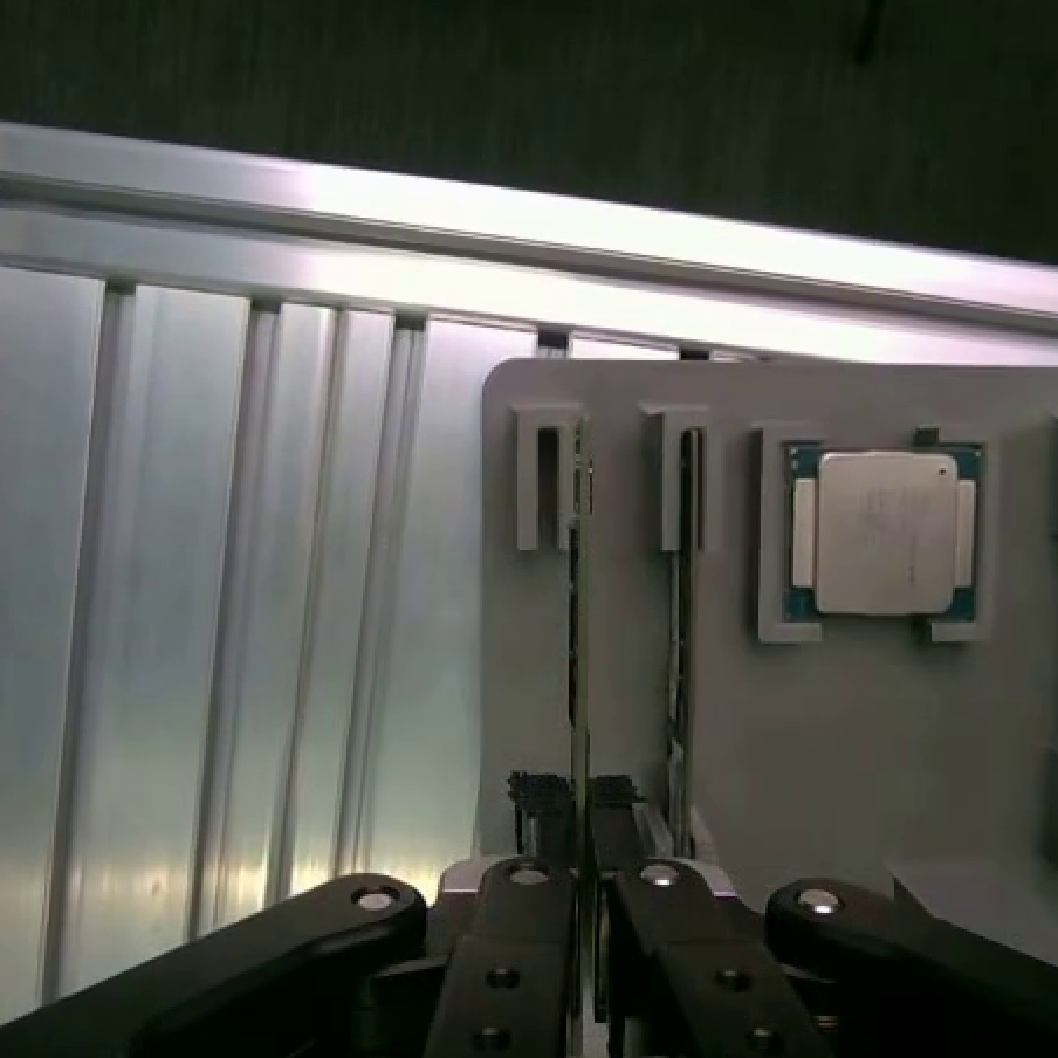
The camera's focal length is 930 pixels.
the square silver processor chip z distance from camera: 9 in
